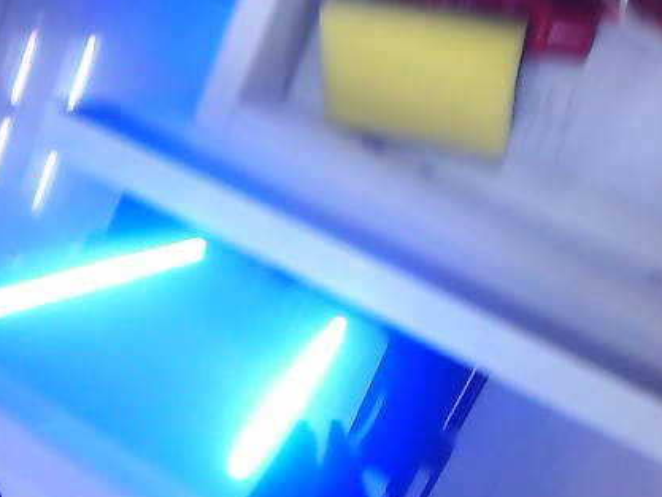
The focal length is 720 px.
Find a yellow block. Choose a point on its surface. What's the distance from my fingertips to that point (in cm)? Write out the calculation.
Where the fingertips would meet: at (316, 431), depth: about 9.6 cm
Yellow block: at (411, 72), depth: about 36.0 cm
Forward = object depth - fingertip depth = 36.0 - 9.6 = 26.4 cm
Right of the fingertips: about 2.3 cm
Down from the fingertips: about -7.6 cm
Distance = sqrt(forward^2 + right^2 + down^2) = sqrt(26.4^2 + 2.3^2 + (-7.6)^2) = 27.6 cm
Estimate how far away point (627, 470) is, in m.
0.405
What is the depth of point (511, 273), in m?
0.328
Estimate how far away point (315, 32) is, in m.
0.413
